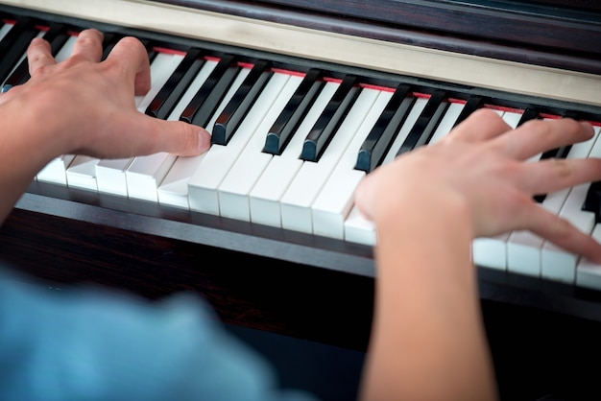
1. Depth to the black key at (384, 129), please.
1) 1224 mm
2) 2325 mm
1
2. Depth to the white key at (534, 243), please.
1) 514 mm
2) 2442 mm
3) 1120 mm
3
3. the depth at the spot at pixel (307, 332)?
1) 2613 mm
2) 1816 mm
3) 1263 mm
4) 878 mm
3
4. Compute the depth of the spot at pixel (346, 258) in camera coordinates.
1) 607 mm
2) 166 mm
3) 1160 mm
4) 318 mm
3
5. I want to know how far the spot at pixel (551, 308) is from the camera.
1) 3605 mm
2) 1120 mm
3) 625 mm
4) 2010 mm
2
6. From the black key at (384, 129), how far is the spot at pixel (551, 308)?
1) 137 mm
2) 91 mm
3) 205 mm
3
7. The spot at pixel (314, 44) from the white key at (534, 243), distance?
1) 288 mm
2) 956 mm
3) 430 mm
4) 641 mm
1
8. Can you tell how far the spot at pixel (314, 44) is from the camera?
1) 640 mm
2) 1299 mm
2
